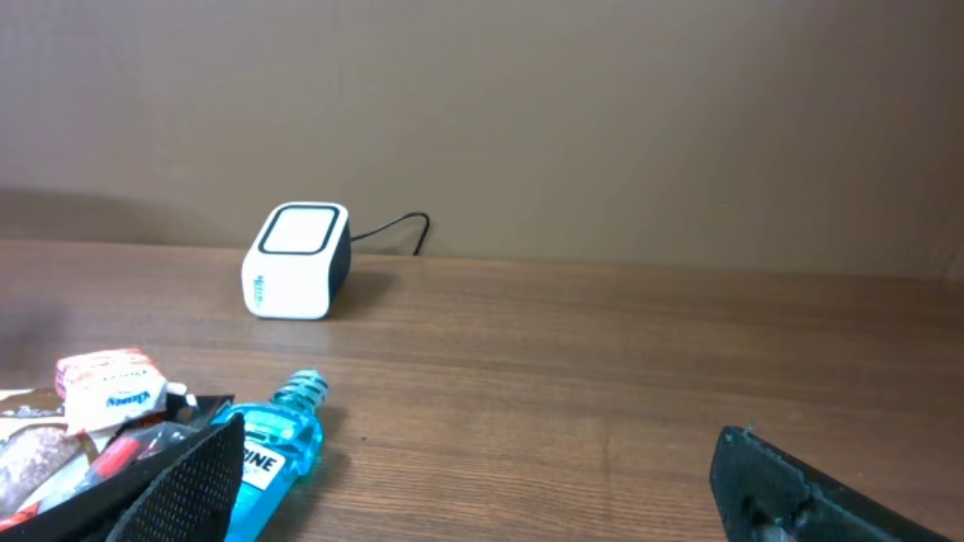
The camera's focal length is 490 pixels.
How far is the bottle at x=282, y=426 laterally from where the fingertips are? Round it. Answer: 12 cm left.
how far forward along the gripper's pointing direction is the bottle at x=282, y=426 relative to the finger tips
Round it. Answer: 16 cm forward.
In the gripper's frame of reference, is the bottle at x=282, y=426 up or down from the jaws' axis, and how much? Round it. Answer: 14 cm down.
